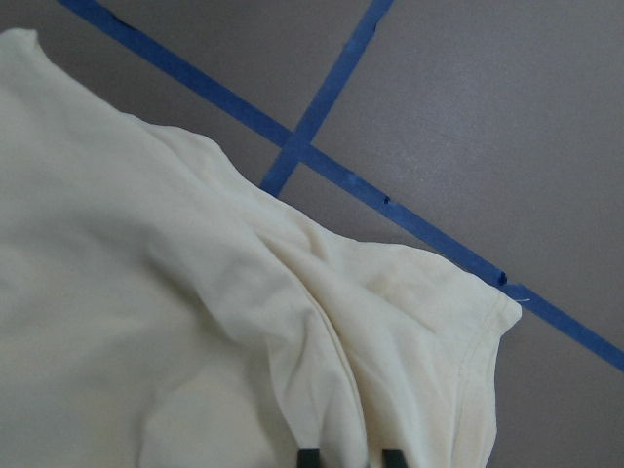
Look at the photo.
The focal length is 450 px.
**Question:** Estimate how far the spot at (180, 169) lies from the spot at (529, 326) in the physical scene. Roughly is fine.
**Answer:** 8 in

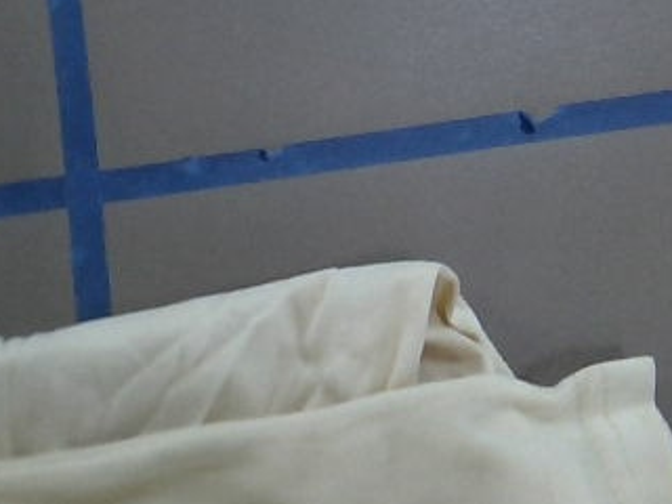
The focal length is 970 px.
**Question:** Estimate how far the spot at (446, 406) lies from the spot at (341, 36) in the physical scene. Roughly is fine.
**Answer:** 4 in

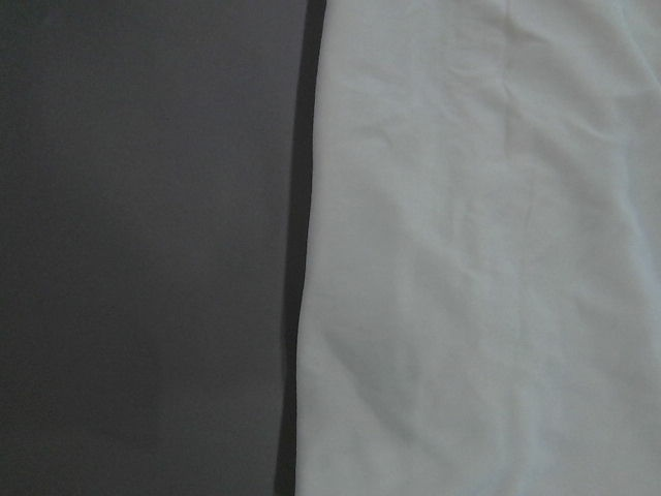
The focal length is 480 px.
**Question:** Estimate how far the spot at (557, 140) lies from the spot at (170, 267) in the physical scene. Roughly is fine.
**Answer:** 7 in

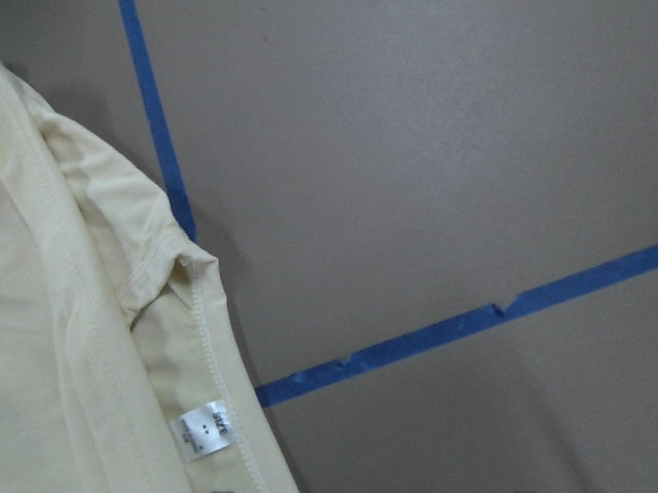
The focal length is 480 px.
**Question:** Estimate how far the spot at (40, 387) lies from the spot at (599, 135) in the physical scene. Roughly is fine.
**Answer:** 12 in

